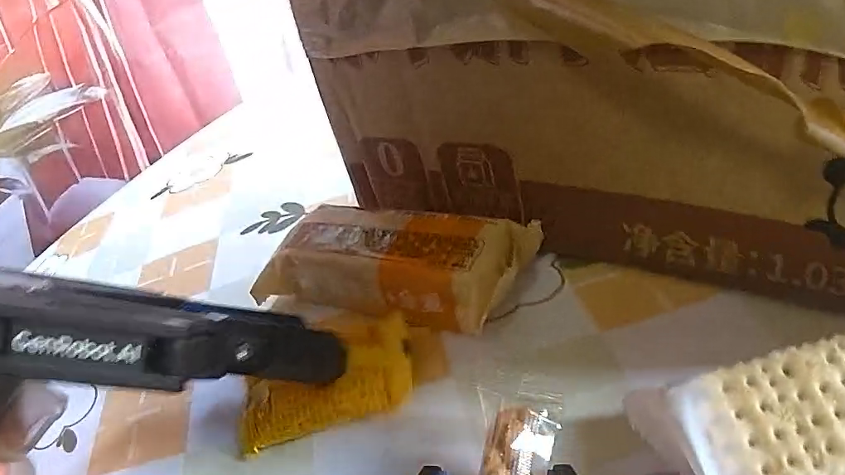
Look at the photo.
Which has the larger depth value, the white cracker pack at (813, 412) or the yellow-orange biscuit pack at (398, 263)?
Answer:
The yellow-orange biscuit pack is further.
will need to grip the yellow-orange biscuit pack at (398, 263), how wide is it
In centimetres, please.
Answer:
Around 4cm, I'd say.
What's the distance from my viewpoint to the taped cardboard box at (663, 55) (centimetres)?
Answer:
It's 17cm away.
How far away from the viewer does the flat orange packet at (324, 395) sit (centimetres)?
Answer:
Approximately 22cm.
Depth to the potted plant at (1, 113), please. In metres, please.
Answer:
Maybe 0.37m.
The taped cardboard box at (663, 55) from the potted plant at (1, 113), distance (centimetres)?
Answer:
Approximately 51cm.
